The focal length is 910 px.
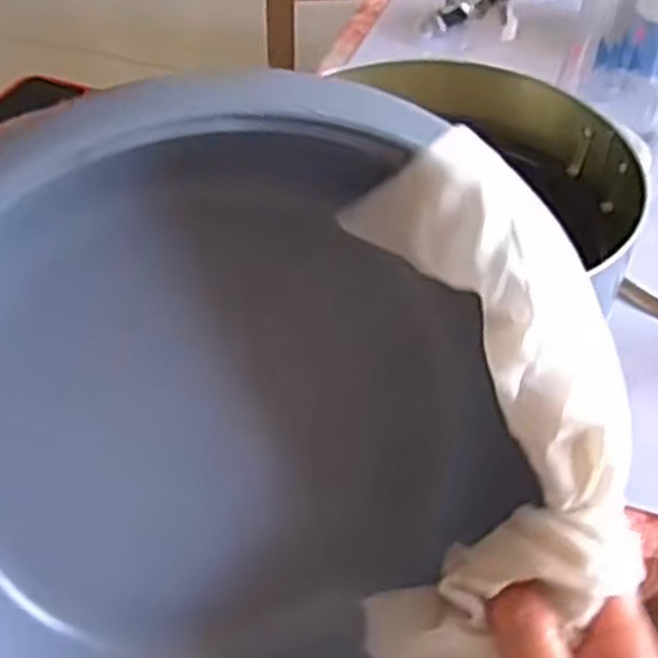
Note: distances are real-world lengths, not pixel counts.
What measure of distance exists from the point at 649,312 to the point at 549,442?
1.435ft

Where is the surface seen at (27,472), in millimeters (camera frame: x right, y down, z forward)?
(-122, 59, 362)

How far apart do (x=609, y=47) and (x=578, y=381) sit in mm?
634

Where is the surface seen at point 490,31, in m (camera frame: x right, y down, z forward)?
(0.191, -0.352, 1.109)

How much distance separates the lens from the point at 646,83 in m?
0.84

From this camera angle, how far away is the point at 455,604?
14.31 inches

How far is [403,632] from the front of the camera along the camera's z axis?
1.242 ft

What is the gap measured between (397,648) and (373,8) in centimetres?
89.9

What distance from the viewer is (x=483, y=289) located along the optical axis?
307 millimetres

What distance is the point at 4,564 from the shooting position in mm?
361

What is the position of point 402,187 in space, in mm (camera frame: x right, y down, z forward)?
(24, -47, 309)

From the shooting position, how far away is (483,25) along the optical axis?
3.610 ft

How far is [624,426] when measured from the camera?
0.34m

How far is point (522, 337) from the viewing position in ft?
1.02

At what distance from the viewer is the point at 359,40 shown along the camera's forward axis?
1056 mm
